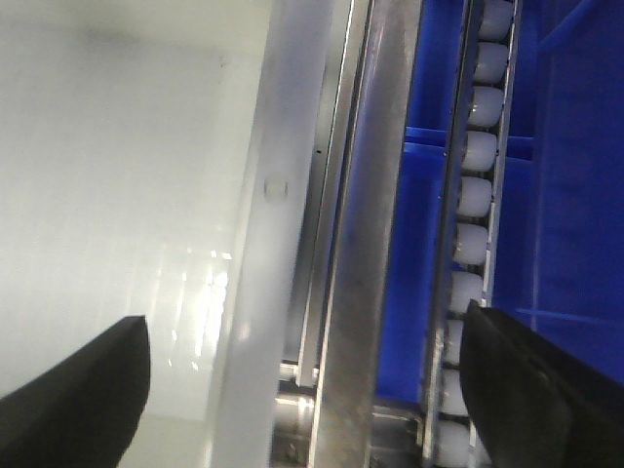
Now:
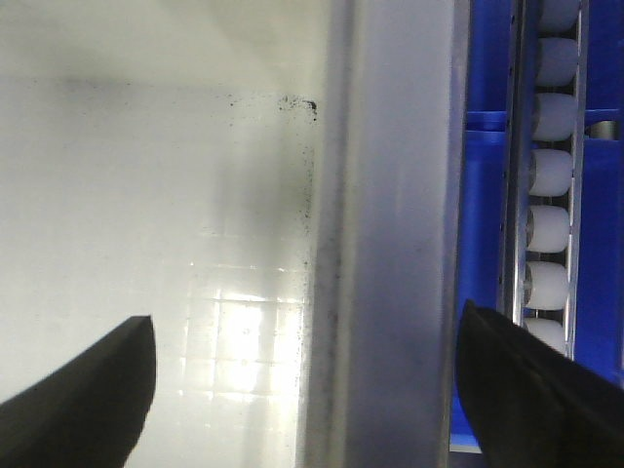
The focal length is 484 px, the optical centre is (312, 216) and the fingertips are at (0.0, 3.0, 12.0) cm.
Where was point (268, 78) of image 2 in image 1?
[253, 45]
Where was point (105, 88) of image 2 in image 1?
[117, 41]
